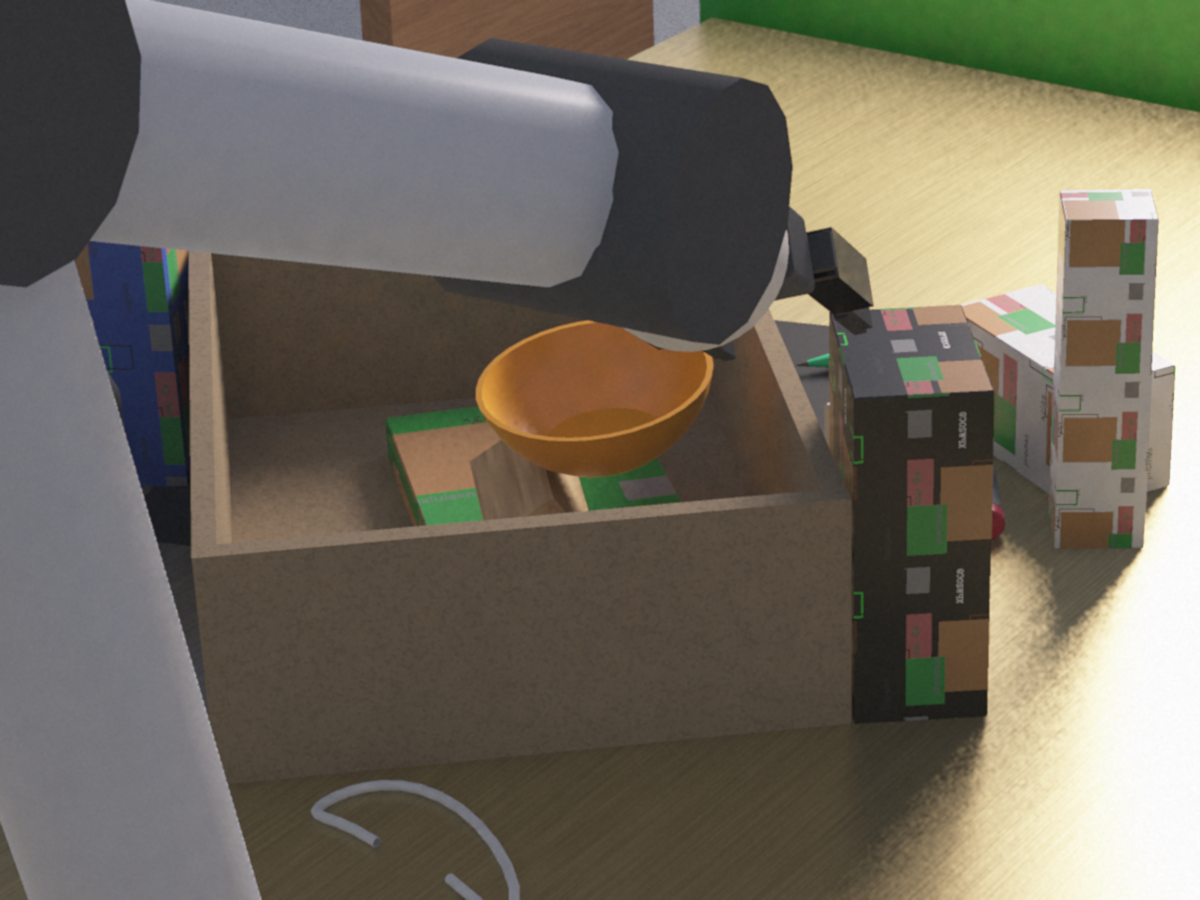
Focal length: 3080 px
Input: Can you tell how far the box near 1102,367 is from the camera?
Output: About 1.56 m.
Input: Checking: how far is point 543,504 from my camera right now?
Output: About 1.51 m.
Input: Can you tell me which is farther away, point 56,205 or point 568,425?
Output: Point 568,425.
